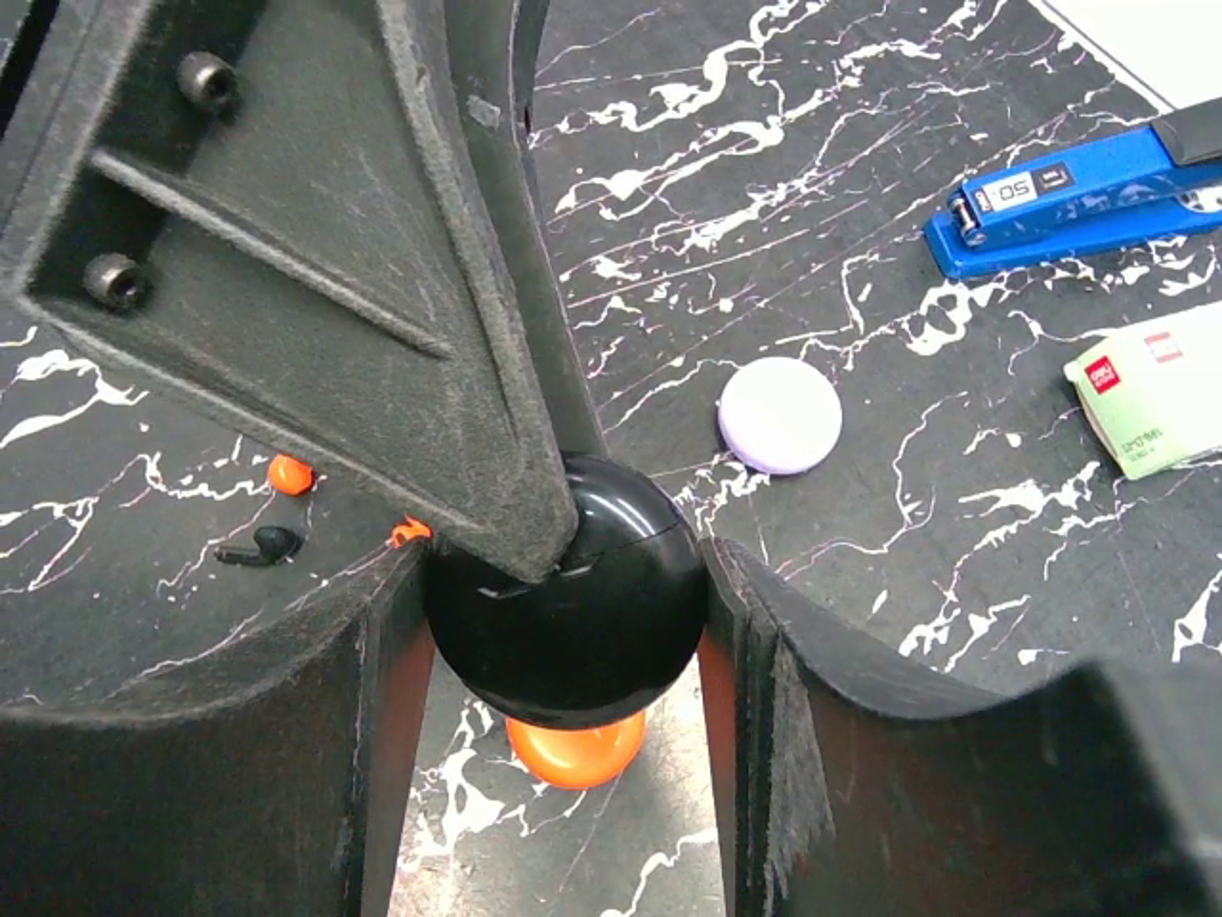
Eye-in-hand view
Find the true width of the lilac puck located at 778,415.
(1) 0.8 in
(2) 0.6 in
(3) 1.3 in
(4) 1.9 in
-> 4
